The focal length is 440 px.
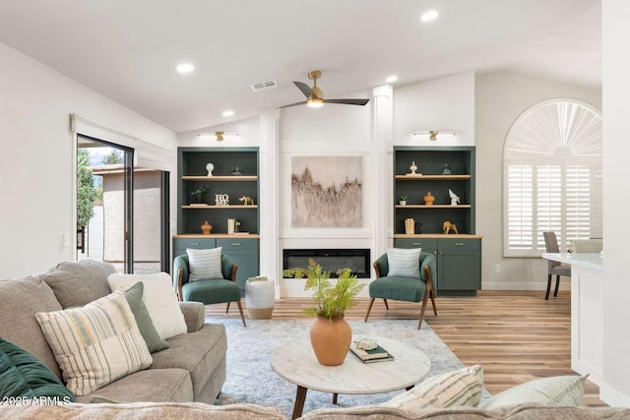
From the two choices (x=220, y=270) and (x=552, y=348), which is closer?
(x=552, y=348)

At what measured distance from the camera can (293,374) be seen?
7.50 feet

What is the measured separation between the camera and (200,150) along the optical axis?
6.64 meters

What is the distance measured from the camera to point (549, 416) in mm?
698

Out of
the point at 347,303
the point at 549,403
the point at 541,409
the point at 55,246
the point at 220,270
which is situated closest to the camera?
the point at 541,409

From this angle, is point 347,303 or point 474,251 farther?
point 474,251

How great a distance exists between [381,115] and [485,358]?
3747 millimetres

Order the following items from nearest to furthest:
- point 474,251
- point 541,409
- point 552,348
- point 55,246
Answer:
1. point 541,409
2. point 55,246
3. point 552,348
4. point 474,251

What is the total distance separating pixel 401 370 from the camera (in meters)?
2.33

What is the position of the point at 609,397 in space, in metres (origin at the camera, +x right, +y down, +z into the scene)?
(1.89, 1.20, 2.80)

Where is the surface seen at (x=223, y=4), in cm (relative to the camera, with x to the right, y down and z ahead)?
(-59, -134, 285)

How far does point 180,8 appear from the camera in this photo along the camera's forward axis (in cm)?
277

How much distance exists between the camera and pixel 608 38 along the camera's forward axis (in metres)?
2.83

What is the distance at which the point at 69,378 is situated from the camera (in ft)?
6.12

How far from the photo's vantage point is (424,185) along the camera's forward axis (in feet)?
22.7

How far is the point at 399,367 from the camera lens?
7.79ft

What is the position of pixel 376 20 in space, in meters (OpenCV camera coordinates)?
(0.54, -1.66, 3.80)

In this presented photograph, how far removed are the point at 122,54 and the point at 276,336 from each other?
9.44 ft

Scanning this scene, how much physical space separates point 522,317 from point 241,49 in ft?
14.2

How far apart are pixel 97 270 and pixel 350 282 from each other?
152 cm

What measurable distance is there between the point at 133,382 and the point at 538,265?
21.4 ft

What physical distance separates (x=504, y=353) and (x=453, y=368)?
722mm

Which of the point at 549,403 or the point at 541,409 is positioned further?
the point at 549,403
